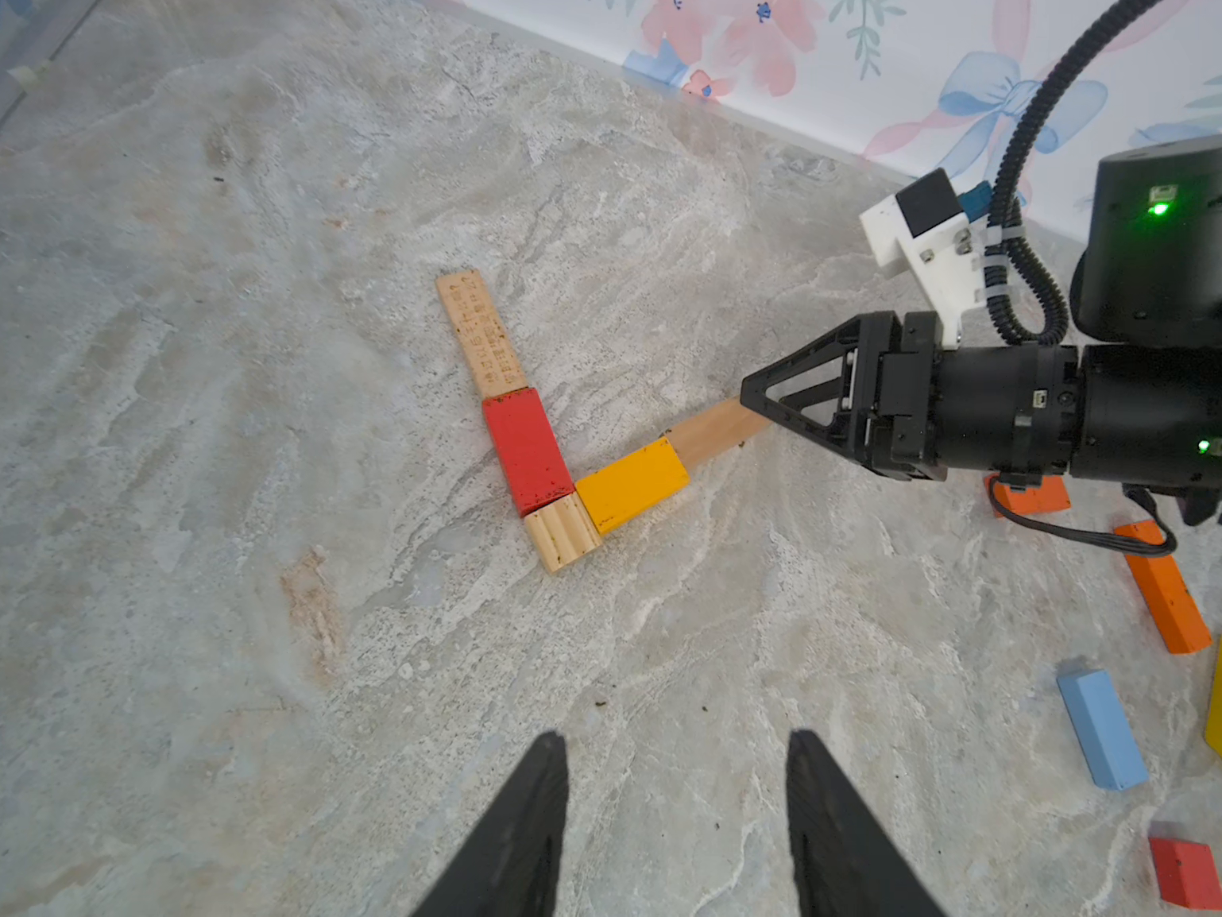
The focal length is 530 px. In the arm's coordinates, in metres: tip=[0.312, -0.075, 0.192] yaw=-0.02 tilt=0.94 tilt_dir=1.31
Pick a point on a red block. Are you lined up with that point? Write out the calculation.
Red block: at (527, 450)
Going straight down, the gripper lands at: (563, 728)
Error right in the image: about -0.031 m
Error up in the image: about 0.121 m
Image right, in the arm's axes = (cos(yaw), sin(yaw)) = (cos(-0.02), sin(-0.02)) = (1.000, -0.020)
Image up, in the arm's axes = (-sin(yaw), cos(yaw)) = (0.020, 1.000)
Move = error right * image right + error up * image up = -0.031 * (1.000, -0.020) + 0.121 * (0.020, 1.000) = (-0.029, 0.122) m
Target = tip + move = (0.312, -0.075) + (-0.029, 0.122) = (0.283, 0.047) m
Length of the move = sqrt((-0.029)^2 + 0.122^2) = 0.125 m
Lined up (within 0.02 m)? 0.125 >= 0.02, so no
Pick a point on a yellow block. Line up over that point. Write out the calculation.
Yellow block: at (632, 486)
Going straight down, the gripper lands at: (563, 728)
Error right in the image: about 0.025 m
Error up in the image: about 0.110 m
Image right, in the arm's axes = (cos(yaw), sin(yaw)) = (cos(-0.02), sin(-0.02)) = (1.000, -0.020)
Image up, in the arm's axes = (-sin(yaw), cos(yaw)) = (0.020, 1.000)
Move = error right * image right + error up * image up = 0.025 * (1.000, -0.020) + 0.110 * (0.020, 1.000) = (0.027, 0.110) m
Target = tip + move = (0.312, -0.075) + (0.027, 0.110) = (0.339, 0.035) m
Length of the move = sqrt(0.027^2 + 0.110^2) = 0.113 m
Already lined up (within 0.02 m)? 0.113 >= 0.02, so no
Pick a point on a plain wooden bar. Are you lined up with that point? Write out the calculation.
Plain wooden bar: at (708, 435)
Going straight down, the gripper lands at: (563, 728)
Error right in the image: about 0.070 m
Error up in the image: about 0.146 m
Image right, in the arm's axes = (cos(yaw), sin(yaw)) = (cos(-0.02), sin(-0.02)) = (1.000, -0.020)
Image up, in the arm's axes = (-sin(yaw), cos(yaw)) = (0.020, 1.000)
Move = error right * image right + error up * image up = 0.070 * (1.000, -0.020) + 0.146 * (0.020, 1.000) = (0.073, 0.145) m
Target = tip + move = (0.312, -0.075) + (0.073, 0.145) = (0.385, 0.070) m
Length of the move = sqrt(0.073^2 + 0.145^2) = 0.162 m
Lined up (within 0.02 m)? 0.162 >= 0.02, so no
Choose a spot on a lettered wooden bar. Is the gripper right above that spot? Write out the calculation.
Lettered wooden bar: at (481, 331)
Going straight down, the gripper lands at: (563, 728)
Error right in the image: about -0.064 m
Error up in the image: about 0.184 m
Image right, in the arm's axes = (cos(yaw), sin(yaw)) = (cos(-0.02), sin(-0.02)) = (1.000, -0.020)
Image up, in the arm's axes = (-sin(yaw), cos(yaw)) = (0.020, 1.000)
Move = error right * image right + error up * image up = -0.064 * (1.000, -0.020) + 0.184 * (0.020, 1.000) = (-0.060, 0.185) m
Target = tip + move = (0.312, -0.075) + (-0.060, 0.185) = (0.252, 0.110) m
Length of the move = sqrt((-0.060)^2 + 0.185^2) = 0.194 m
Lined up (within 0.02 m)? 0.194 >= 0.02, so no
